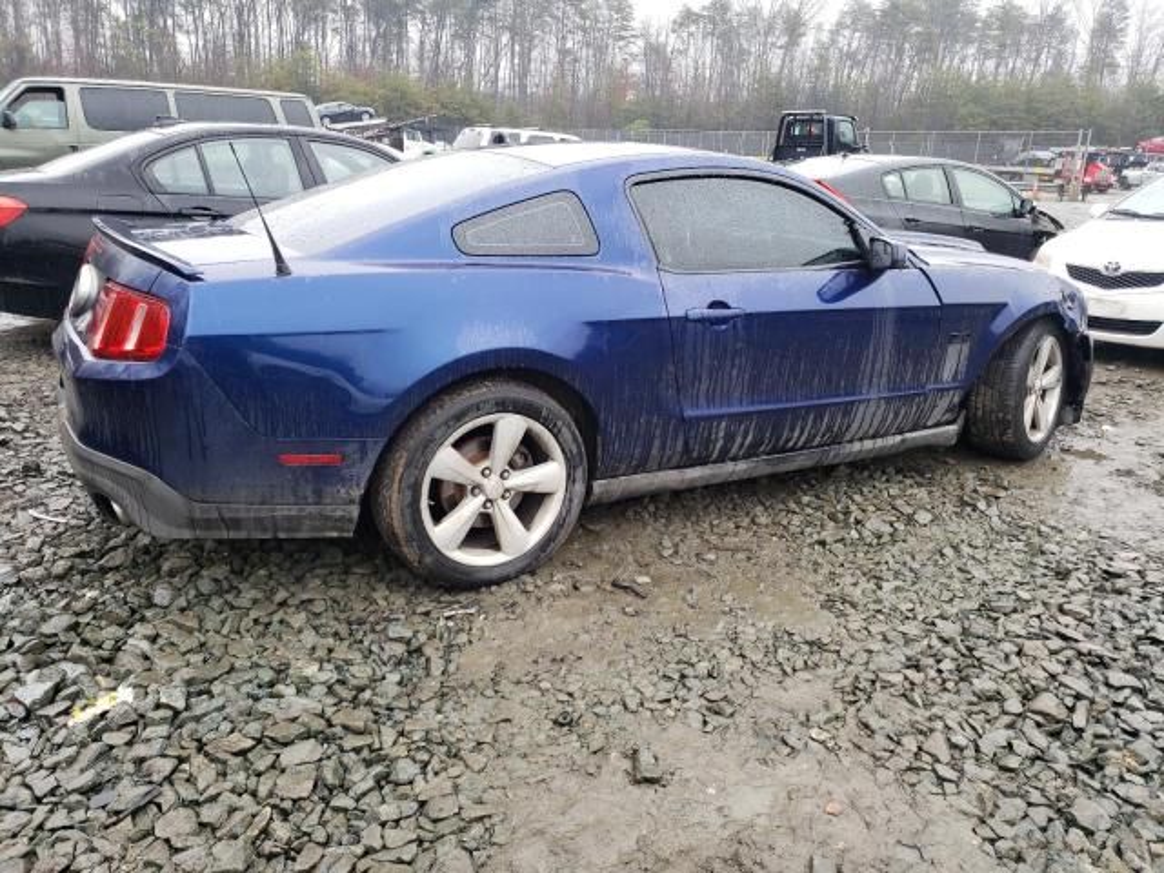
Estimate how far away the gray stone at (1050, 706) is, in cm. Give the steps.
Opposite edges: (1029, 702), (1068, 717)
Actual size ~ 11.7 cm
Apparent size = sqrt((1068 - 1029)**2 + (717 - 702)**2) = 42 px
Focal length ~ 910 px
Depth = focal length * actual size / apparent size = 910 * 11.7 / 42 = 253.5 cm
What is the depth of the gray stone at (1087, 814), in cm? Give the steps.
Opposite edges: (1070, 814), (1110, 814)
Actual size ~ 9.4 cm
Apparent size = 1110 - 1070 = 40 px
Depth = focal length * actual size / apparent size = 910 * 9.4 / 40 = 213.8 cm
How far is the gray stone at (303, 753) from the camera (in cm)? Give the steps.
Opposite edges: (278, 758), (323, 748)
Actual size ~ 11.3 cm
Apparent size = sqrt((323 - 278)**2 + (758 - 748)**2) = 46 px
Depth = focal length * actual size / apparent size = 910 * 11.3 / 46 = 223.5 cm
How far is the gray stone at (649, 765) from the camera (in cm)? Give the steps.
Opposite edges: (647, 746), (647, 784)
Actual size ~ 9.4 cm
Apparent size = 784 - 746 = 38 px
Depth = focal length * actual size / apparent size = 910 * 9.4 / 38 = 225.1 cm
